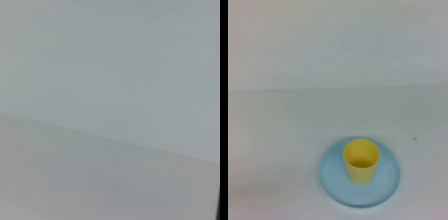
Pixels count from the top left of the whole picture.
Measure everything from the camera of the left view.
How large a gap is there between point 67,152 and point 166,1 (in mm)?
247

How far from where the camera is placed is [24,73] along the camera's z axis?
1.918 ft

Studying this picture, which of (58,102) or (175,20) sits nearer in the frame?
(175,20)

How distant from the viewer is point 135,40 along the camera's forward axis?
1.704 feet

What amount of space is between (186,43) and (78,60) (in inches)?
5.65

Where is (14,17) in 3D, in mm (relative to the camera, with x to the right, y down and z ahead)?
(-124, -121, 533)

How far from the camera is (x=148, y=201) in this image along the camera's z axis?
1.778ft

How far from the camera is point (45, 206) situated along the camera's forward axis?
0.52 metres

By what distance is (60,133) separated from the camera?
610mm

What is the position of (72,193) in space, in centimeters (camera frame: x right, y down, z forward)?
(-4.8, 10.7, 53.6)

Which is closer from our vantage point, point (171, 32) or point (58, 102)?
point (171, 32)

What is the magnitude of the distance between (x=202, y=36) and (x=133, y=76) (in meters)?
0.10

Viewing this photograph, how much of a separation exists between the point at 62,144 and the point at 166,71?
0.18 m

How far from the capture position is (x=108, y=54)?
54.0 cm

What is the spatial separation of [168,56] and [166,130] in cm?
12.2

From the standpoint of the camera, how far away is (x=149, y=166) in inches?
23.00

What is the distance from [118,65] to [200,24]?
116 millimetres

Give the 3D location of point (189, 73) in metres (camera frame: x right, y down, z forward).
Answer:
(0.100, -0.046, 0.534)

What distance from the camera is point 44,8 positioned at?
1.696 ft

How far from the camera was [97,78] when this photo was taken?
56.6 centimetres
